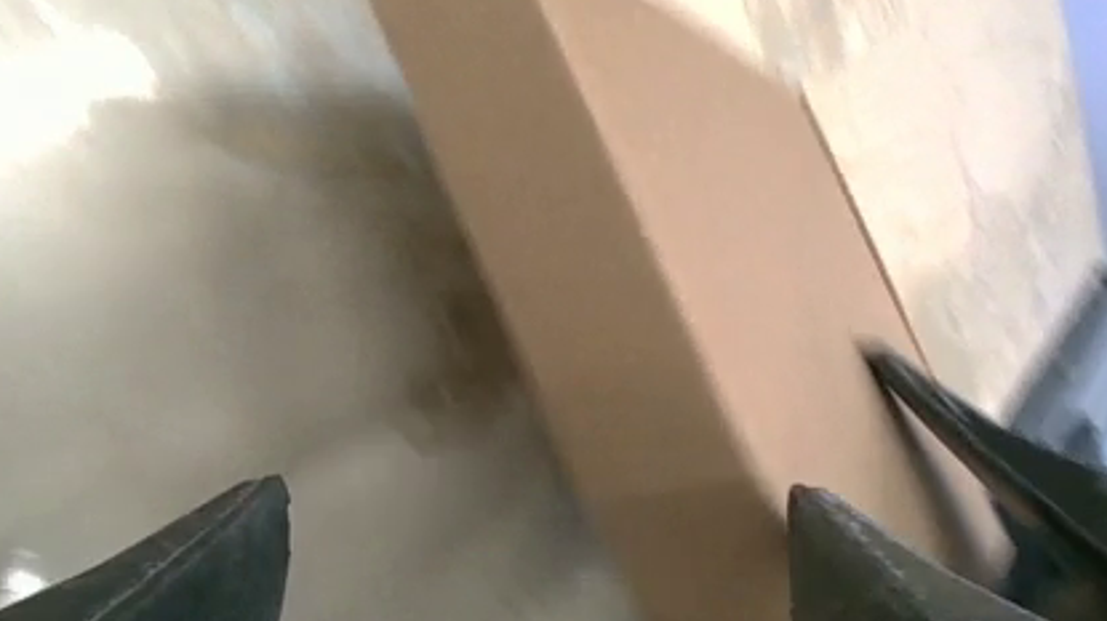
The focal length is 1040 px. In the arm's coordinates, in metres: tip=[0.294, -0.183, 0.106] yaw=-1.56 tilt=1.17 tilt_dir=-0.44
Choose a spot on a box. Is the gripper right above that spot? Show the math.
Box: pixel (665, 227)
Where the gripper would land: (211, 492)
Offset right in the image ≈ 0.025 m
Offset up in the image ≈ 0.045 m
Image right, in the arm's axes = (cos(yaw), sin(yaw)) = (cos(-1.56), sin(-1.56)) = (0.011, -1.000)
Image up, in the arm's axes = (-sin(yaw), cos(yaw)) = (1.000, 0.011)
Move = offset right · image right + offset up · image up = 0.025 · (0.011, -1.000) + 0.045 · (1.000, 0.011) = (0.045, -0.025) m
Target = tip + move = (0.294, -0.183) + (0.045, -0.025) = (0.339, -0.208) m
Distance to move = √(0.045² + (-0.025)²) = 0.051 m
Lined up (within 0.02 m)? 0.051 ≥ 0.02, so no
